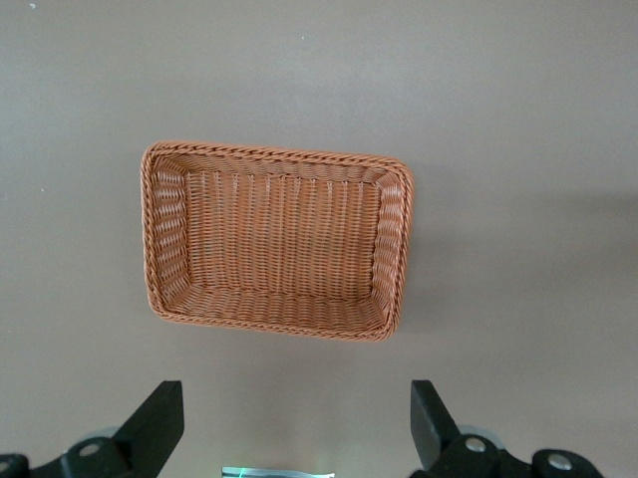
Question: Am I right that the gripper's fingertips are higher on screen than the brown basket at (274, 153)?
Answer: No.

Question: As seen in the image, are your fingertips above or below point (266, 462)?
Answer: Above.

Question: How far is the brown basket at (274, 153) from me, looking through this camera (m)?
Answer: 0.444 metres.

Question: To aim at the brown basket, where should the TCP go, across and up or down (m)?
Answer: 0.045 metres left, 0.140 metres up.

